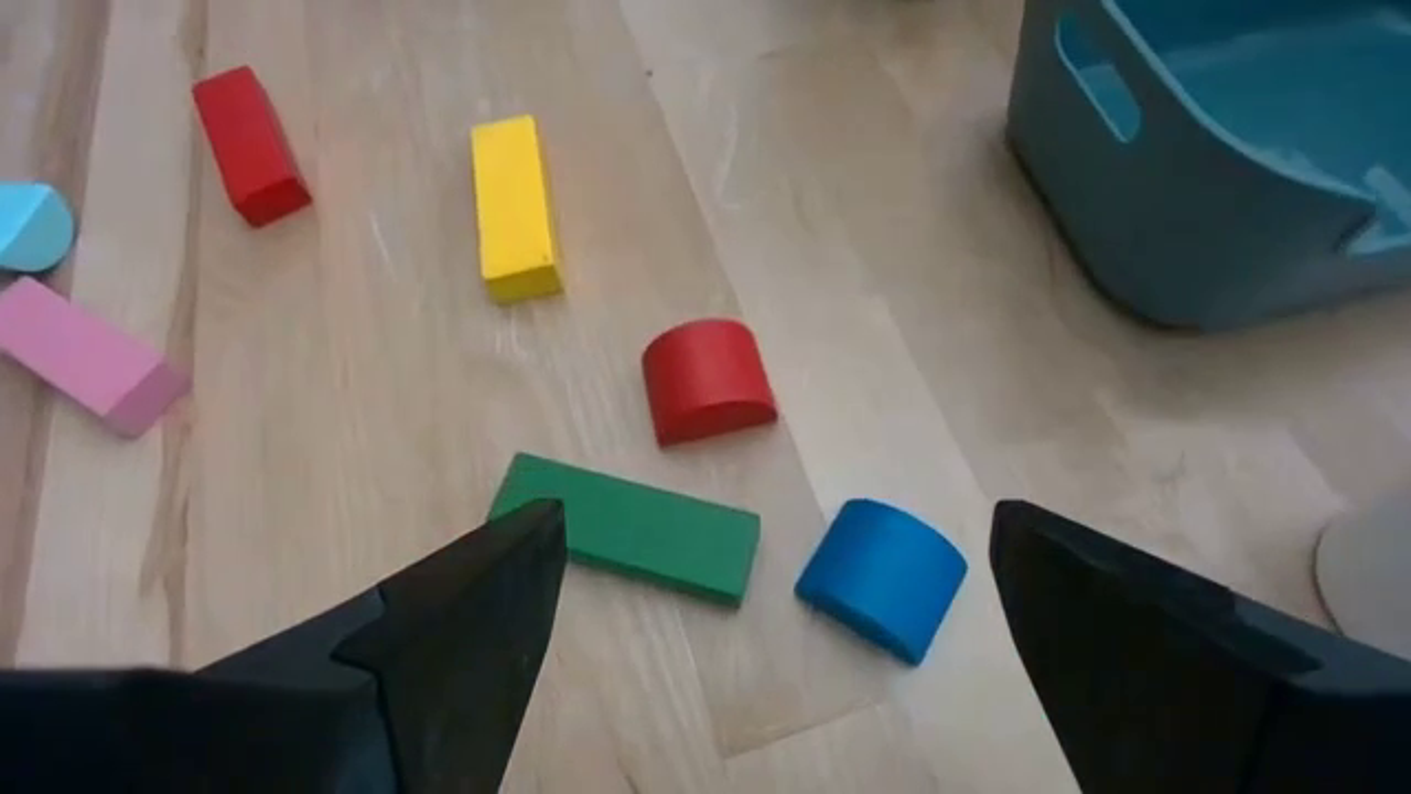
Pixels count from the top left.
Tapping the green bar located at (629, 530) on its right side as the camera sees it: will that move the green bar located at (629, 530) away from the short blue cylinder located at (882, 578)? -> yes
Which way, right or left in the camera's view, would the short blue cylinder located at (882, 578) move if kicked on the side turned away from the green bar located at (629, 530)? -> left
